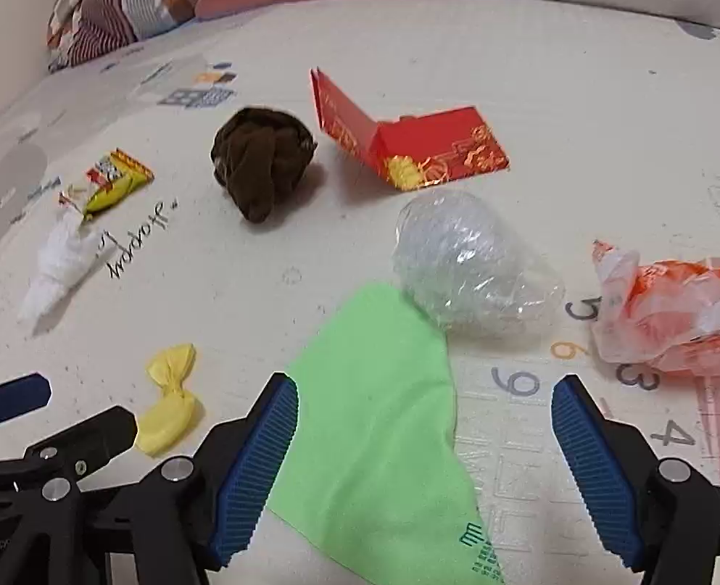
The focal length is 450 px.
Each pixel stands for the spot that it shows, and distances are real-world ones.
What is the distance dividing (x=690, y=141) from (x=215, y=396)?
1.365 ft

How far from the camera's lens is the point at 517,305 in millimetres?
205

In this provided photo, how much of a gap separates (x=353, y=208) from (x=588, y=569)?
0.262 meters

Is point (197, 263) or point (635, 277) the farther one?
point (197, 263)

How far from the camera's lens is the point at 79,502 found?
0.238 feet

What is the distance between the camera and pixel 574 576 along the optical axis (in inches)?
5.66

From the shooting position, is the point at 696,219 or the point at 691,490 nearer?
the point at 691,490

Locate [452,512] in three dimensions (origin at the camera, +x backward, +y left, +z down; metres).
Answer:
(-0.174, -0.037, 0.096)

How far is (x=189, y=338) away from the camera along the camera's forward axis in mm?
266

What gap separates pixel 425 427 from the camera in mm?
202

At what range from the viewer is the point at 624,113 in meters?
0.332

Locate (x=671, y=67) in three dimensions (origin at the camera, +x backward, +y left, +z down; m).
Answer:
(-0.379, -0.358, -0.264)

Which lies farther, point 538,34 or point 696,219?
point 538,34

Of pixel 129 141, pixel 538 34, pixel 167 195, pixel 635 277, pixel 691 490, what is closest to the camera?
pixel 691 490

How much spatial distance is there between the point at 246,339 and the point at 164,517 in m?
0.193

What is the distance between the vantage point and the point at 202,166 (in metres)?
0.378

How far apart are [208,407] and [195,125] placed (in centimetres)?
31.4

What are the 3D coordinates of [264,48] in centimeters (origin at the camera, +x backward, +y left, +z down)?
(-53.9, 14.1, -32.9)

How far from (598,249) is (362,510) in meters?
0.164

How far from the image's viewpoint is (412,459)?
194 millimetres

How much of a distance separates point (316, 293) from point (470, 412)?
11.6 centimetres

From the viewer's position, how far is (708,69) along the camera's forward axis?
1.209 ft

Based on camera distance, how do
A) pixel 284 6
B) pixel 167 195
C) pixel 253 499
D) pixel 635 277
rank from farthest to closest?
1. pixel 284 6
2. pixel 167 195
3. pixel 635 277
4. pixel 253 499
